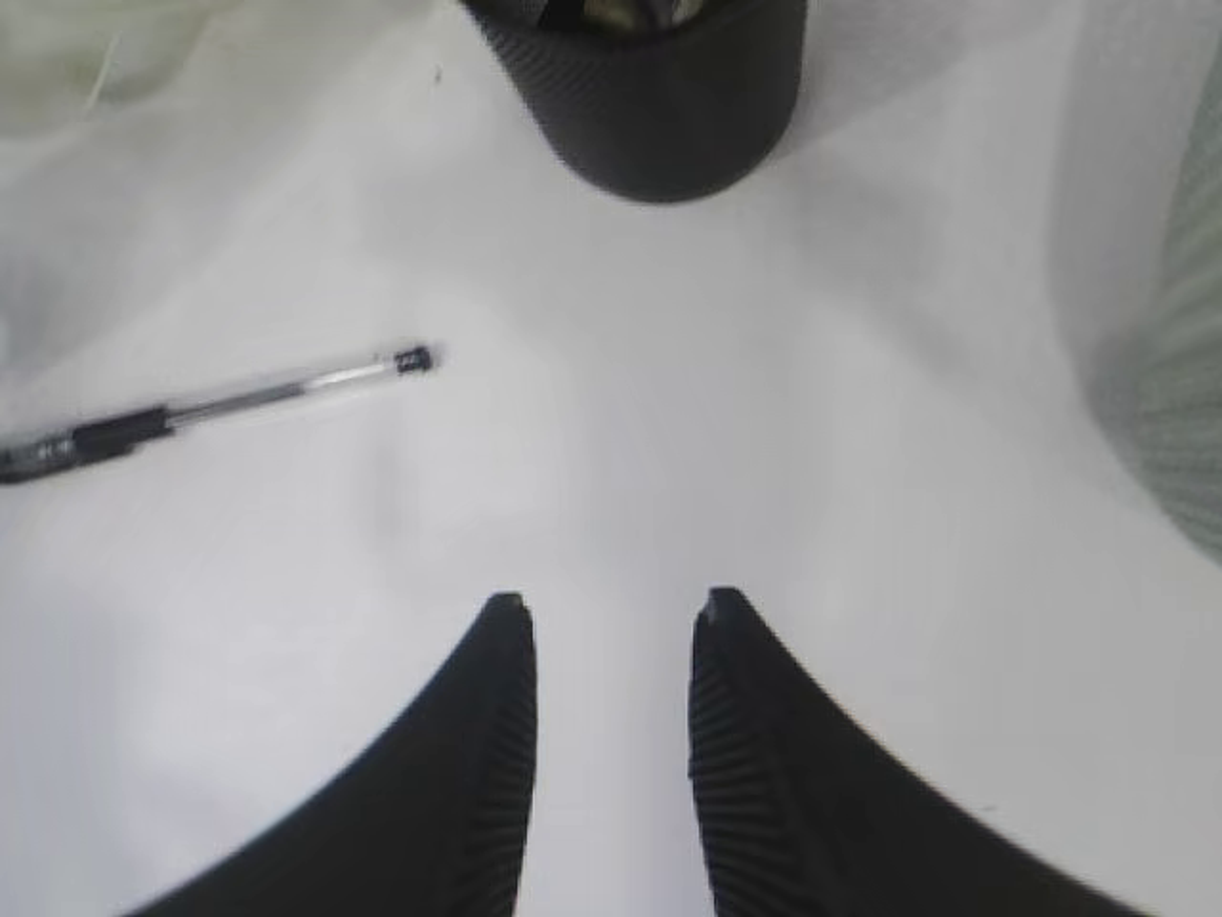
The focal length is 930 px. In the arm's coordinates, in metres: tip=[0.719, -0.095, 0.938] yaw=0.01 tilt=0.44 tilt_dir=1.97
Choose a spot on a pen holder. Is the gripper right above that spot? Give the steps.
Pen holder: pixel (657, 86)
Going straight down, the gripper lands at: (686, 502)
Offset right in the image ≈ 0.000 m
Offset up in the image ≈ 0.091 m
Image right, in the arm's axes = (cos(yaw), sin(yaw)) = (cos(0.01), sin(0.01)) = (1.000, 0.010)
Image up, in the arm's axes = (-sin(yaw), cos(yaw)) = (-0.010, 1.000)
Move = offset right * image right + offset up * image up = 0.000 * (1.000, 0.010) + 0.091 * (-0.010, 1.000) = (-0.001, 0.091) m
New position = tip + move = (0.719, -0.095) + (-0.001, 0.091) = (0.718, -0.004) m
Distance to move = sqrt((-0.001)^2 + 0.091^2) = 0.091 m
Lined up (within 0.02 m)? 0.091 >= 0.02, so no
